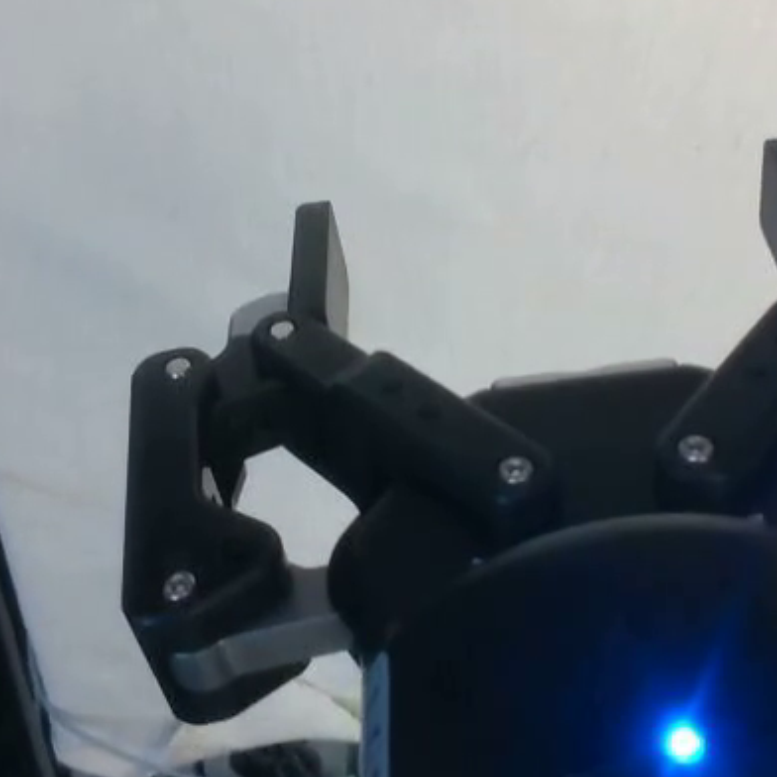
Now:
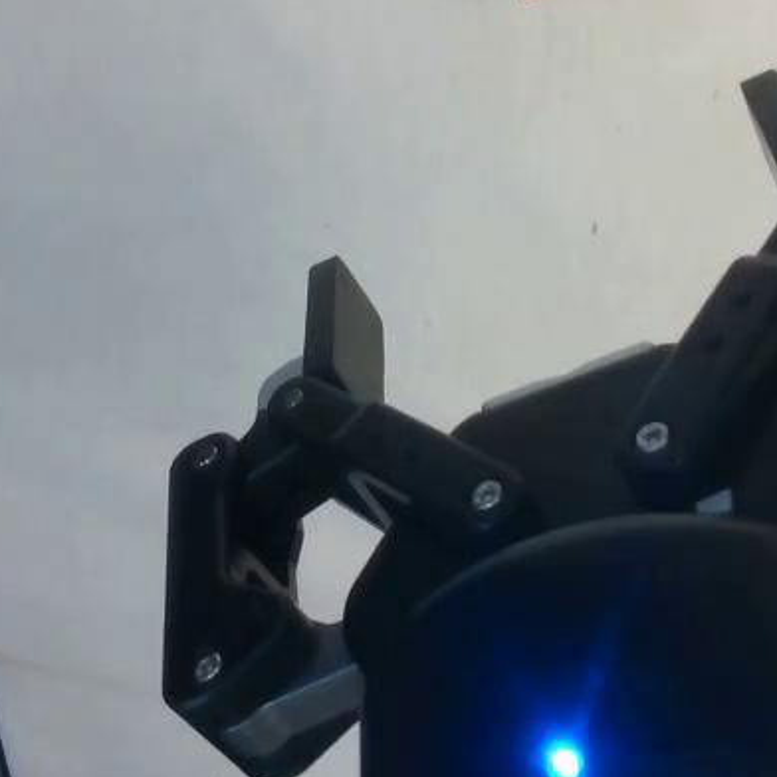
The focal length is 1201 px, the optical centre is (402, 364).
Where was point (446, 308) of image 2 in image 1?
[387, 69]
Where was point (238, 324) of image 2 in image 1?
[196, 91]
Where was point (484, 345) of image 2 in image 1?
[424, 109]
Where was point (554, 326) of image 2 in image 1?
[487, 86]
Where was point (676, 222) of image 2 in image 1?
out of view
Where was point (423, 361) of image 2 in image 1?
[369, 127]
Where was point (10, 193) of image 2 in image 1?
out of view
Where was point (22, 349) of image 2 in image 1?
out of view
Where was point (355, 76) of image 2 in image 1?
out of view
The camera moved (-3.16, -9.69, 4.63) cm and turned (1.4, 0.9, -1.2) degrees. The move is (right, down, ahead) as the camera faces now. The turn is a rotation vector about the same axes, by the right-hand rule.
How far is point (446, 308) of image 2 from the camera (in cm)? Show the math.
Match in image 1: (387, 69)
Lens distortion: small
Without the rotation = (387, 69) rotated by (-1.4, -0.9, 1.2) degrees = (374, 99)
Disparity in y = 99 - 308 = -209 px
Pixels from centre = 99 - 364 = -265 px
Depth = (focal length * move down - pixels from centre * move ahead) / disparity = (1201 * (-9.69) - (-265) * 4.63) / (-209) = (-11637.69 - (-1226.95)) / (-209) = -10410.74 / (-209) = 49.8 cm
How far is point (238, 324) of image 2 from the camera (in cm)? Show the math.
Match in image 1: (196, 91)
Lens distortion: small
Without the rotation = (196, 91) rotated by (-1.4, -0.9, 1.2) degrees = (183, 117)
Disparity in y = 117 - 324 = -207 px
Pixels from centre = 117 - 364 = -247 px
Depth = (focal length * move down - pixels from centre * move ahead) / disparity = (1201 * (-9.69) - (-247) * 4.63) / (-207) = (-11637.69 - (-1143.61)) / (-207) = -10494.08 / (-207) = 50.7 cm
